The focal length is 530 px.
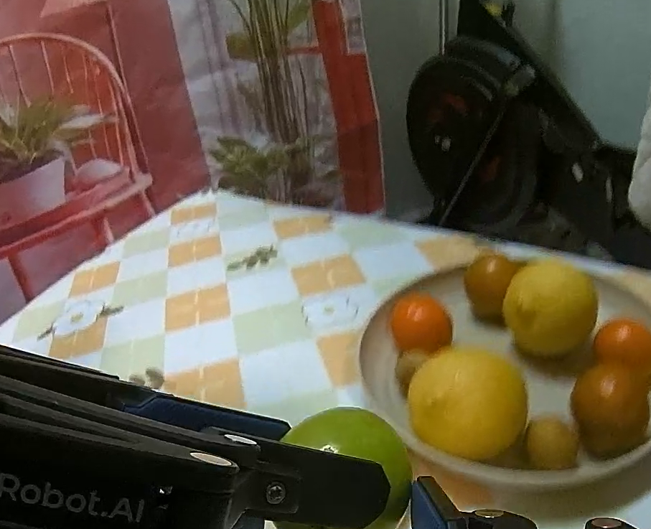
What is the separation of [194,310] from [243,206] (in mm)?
213

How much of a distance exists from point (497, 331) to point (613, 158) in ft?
2.15

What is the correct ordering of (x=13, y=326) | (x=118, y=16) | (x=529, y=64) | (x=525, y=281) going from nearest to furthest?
(x=525, y=281) < (x=13, y=326) < (x=118, y=16) < (x=529, y=64)

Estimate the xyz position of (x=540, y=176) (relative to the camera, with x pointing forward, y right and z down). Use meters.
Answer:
(1.147, 0.485, -0.216)

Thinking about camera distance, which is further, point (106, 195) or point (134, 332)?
point (106, 195)

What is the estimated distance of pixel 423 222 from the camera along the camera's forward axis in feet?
5.00

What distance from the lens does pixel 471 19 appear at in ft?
3.64

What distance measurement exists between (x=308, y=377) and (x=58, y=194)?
771 millimetres

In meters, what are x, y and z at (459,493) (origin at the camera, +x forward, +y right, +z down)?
(0.238, 0.066, 0.110)

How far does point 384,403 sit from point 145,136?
824mm

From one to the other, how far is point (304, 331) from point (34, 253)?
2.484 ft

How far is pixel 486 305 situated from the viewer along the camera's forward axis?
337 millimetres

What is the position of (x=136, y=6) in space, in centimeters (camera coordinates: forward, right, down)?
(84.0, -33.3, -47.5)

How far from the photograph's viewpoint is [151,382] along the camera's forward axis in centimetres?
35.7

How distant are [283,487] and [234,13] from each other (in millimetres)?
998

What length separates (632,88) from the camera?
3.571ft

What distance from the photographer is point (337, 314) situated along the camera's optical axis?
39.2 centimetres

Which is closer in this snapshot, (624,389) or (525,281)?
(624,389)

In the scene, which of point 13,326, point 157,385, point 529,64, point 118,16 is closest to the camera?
point 157,385

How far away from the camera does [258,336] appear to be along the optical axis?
384 mm

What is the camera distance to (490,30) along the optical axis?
1.08 meters

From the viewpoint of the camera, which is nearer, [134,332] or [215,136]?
[134,332]

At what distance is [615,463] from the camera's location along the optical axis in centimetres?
20.6
